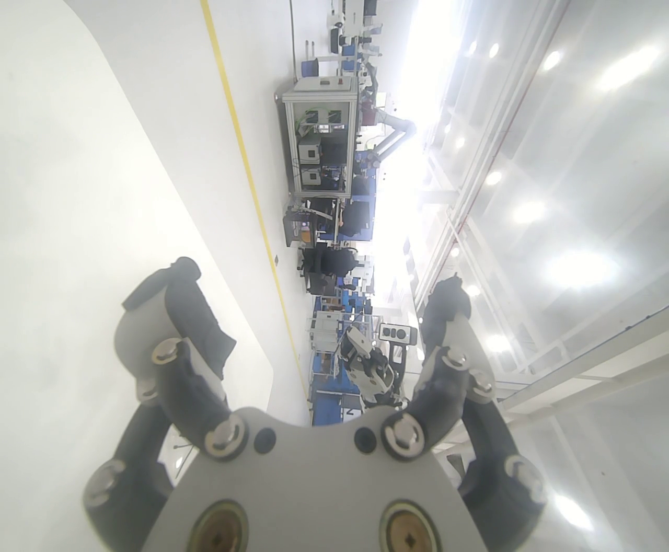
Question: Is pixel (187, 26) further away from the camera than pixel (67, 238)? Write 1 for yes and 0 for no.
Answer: 1

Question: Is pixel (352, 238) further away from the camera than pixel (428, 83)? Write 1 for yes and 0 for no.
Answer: 0

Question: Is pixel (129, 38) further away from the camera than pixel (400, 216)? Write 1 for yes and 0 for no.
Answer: 0

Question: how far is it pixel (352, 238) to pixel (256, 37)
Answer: 2.67 m

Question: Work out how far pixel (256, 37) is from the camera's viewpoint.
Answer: 2.05 m

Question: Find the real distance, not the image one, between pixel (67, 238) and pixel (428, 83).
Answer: 6.94 m

